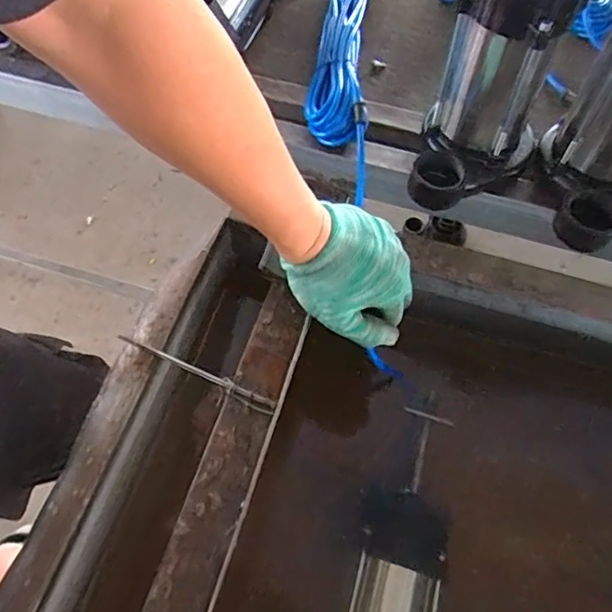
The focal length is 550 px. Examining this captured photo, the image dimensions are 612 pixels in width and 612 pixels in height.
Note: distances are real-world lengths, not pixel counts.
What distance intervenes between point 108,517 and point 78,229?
1255 millimetres

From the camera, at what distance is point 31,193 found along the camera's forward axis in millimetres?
1652

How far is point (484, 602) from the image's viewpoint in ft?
1.997

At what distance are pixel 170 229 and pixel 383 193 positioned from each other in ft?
3.469

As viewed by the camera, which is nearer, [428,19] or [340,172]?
[340,172]

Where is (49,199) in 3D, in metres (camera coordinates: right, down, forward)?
(-0.757, -0.321, 1.637)

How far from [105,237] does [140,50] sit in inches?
54.34

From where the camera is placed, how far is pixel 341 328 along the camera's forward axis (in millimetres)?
453

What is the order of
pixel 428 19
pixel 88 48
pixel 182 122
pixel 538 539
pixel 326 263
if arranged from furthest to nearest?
1. pixel 428 19
2. pixel 538 539
3. pixel 326 263
4. pixel 182 122
5. pixel 88 48

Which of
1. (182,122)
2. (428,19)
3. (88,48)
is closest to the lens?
(88,48)

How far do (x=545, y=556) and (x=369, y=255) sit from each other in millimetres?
395

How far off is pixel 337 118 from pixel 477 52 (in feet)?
0.539

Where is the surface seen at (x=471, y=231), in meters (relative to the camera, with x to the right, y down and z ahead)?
(0.193, -0.088, 0.634)

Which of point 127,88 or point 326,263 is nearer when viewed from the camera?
point 127,88

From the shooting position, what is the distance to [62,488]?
0.451 m

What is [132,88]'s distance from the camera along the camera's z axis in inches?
11.48

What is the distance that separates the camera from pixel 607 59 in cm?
45.2

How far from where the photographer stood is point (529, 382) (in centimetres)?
62.9

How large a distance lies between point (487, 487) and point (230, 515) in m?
0.341

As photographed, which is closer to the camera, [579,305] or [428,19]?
[579,305]

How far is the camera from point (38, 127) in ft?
5.643

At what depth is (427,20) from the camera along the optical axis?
742 mm

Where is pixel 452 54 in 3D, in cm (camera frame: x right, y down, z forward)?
(14.4, -24.8, 52.0)
